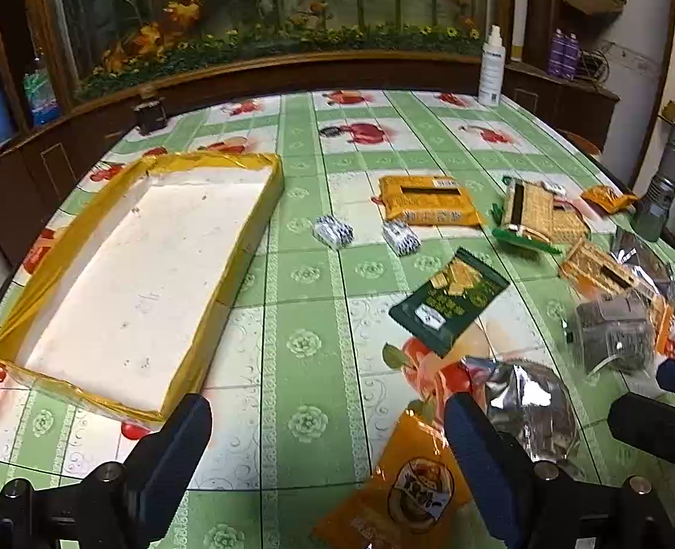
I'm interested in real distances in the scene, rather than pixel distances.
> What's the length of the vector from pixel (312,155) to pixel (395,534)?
~0.419 metres
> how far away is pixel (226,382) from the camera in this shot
~0.214 metres
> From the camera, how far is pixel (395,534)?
~0.139 metres
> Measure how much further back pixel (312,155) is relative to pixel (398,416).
~0.253 metres
